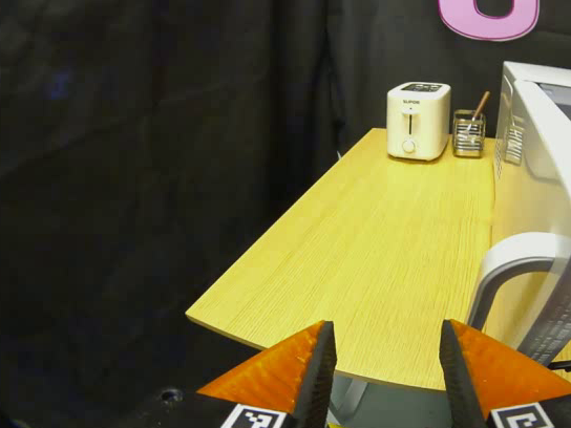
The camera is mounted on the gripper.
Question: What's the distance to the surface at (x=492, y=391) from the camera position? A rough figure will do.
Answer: Around 8 centimeters.

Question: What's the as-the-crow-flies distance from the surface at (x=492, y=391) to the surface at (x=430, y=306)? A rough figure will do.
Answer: Around 26 centimeters.

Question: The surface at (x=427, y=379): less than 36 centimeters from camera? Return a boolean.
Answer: True

